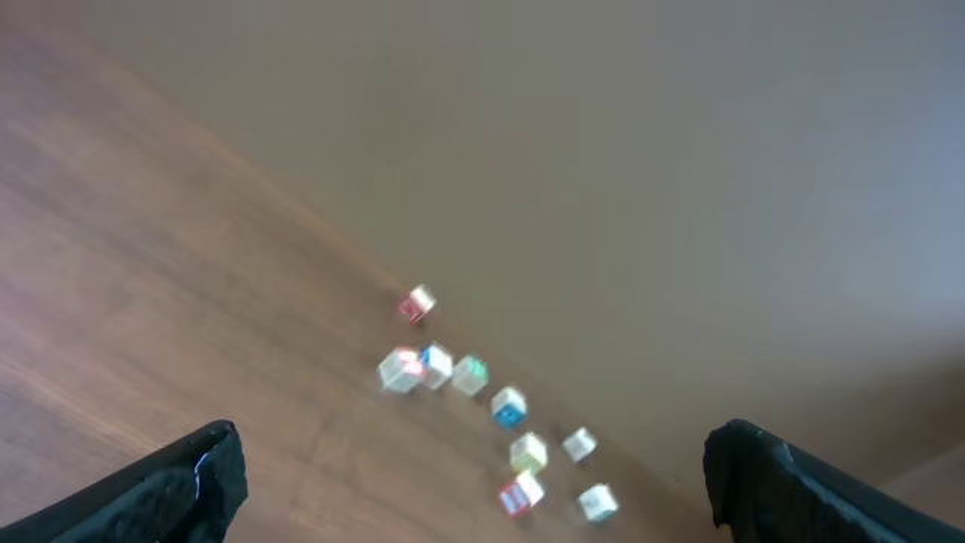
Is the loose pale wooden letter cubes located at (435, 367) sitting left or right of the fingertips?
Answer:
Left, judging by the image.
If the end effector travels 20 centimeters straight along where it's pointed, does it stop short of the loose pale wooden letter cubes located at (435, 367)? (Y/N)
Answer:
Y
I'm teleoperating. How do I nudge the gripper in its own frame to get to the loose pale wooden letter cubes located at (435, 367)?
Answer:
Move the gripper 5.2 centimeters left, 23.7 centimeters down and 34.0 centimeters forward.
